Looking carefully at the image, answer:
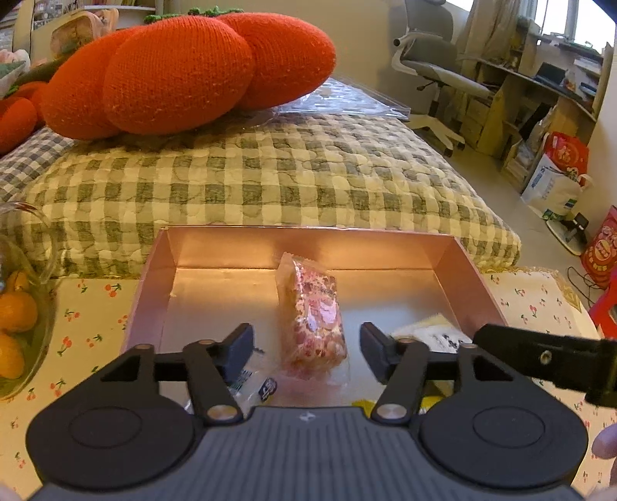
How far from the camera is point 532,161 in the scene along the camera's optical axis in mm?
1190

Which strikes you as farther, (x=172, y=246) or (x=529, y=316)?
(x=529, y=316)

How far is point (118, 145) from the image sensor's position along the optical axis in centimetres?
22.6

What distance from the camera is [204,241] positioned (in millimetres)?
209

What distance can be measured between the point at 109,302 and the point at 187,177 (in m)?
0.122

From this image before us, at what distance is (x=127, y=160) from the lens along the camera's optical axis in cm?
20.8

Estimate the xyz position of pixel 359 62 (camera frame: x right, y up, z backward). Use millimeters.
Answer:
(368, 1361, -1595)

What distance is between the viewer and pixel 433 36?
3.815ft

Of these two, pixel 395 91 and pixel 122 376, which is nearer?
pixel 122 376

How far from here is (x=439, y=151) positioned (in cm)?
148.0

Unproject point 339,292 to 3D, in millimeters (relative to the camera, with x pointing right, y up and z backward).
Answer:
(27, -25, -228)

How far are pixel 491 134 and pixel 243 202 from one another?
2143 mm

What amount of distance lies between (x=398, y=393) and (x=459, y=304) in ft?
0.623

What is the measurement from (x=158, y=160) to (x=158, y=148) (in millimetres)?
23

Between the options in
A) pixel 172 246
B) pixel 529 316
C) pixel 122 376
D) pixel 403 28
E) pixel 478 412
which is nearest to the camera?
pixel 478 412

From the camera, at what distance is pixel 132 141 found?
23.0 centimetres

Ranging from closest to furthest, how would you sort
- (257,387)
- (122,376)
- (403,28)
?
(122,376), (257,387), (403,28)

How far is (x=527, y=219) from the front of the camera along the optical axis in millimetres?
1135

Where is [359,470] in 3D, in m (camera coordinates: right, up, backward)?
(0.010, -0.038, -0.042)

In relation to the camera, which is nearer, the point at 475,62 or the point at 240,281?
the point at 240,281

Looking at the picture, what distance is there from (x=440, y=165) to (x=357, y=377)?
250 mm

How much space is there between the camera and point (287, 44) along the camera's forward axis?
20.9cm

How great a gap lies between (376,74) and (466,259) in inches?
77.74
